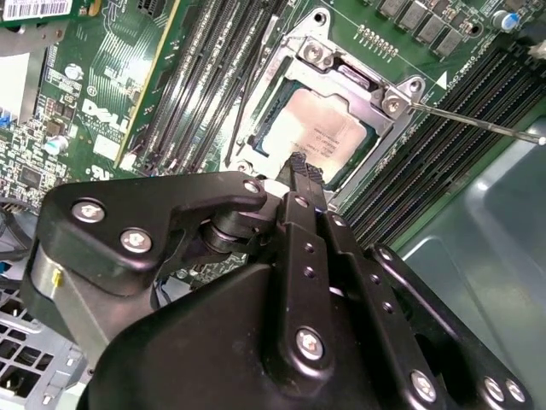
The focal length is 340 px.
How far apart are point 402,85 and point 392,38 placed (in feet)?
0.07

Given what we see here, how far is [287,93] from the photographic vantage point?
166mm

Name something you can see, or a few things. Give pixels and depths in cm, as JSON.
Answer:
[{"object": "cpu", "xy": [323, 128], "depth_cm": 16.9}, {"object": "thin socket lever", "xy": [478, 124], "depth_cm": 12.3}]

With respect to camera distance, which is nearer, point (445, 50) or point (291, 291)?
point (291, 291)

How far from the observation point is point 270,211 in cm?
11.9

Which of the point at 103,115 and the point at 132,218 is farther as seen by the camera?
the point at 103,115

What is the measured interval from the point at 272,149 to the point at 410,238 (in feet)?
0.34

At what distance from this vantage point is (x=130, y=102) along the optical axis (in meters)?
0.18

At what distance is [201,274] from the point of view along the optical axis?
0.789 ft

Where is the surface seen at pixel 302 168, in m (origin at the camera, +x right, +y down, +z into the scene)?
(0.014, -0.016, 0.153)

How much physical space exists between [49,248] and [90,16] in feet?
0.44

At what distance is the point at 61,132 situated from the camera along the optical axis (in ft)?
0.62

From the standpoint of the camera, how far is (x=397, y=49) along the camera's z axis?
0.15 m

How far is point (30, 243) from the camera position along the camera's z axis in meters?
0.23

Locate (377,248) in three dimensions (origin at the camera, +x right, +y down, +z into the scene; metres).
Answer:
(0.038, 0.016, 0.120)

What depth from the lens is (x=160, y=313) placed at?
6.4 cm

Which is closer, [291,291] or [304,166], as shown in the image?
[291,291]

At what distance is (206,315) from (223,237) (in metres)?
0.04
